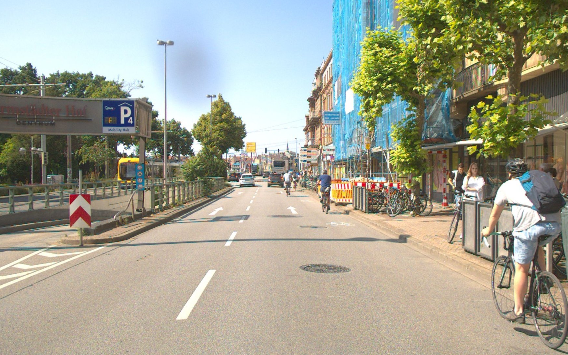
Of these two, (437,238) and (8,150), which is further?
(8,150)

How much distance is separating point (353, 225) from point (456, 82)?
6.08m

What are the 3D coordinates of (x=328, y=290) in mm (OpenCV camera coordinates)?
(594, 1459, 7131)

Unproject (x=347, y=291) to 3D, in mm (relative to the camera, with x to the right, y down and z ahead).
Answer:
(856, 1459, 7099)

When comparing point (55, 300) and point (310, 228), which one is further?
point (310, 228)

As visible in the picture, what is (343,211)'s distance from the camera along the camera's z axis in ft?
74.6

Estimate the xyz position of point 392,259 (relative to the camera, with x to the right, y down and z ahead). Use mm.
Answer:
(2055, 1479, 9952)

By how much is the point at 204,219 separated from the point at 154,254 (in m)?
8.57

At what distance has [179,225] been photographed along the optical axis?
17.3 metres

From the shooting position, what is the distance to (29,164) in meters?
56.1

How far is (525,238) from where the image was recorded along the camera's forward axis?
511 cm

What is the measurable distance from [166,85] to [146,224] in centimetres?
3202

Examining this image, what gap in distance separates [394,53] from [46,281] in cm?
1353

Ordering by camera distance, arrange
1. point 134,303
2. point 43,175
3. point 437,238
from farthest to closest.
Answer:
point 43,175 > point 437,238 > point 134,303

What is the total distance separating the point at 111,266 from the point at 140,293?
2.44 meters

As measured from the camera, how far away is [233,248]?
36.9ft

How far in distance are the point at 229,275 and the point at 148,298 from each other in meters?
1.70

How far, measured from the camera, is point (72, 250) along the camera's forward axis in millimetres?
11715

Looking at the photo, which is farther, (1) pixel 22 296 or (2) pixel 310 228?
(2) pixel 310 228

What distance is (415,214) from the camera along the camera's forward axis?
62.3ft

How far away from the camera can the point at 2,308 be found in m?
6.48

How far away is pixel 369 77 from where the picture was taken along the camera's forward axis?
1831 centimetres

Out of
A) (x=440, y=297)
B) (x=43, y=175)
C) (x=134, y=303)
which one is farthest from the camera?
(x=43, y=175)
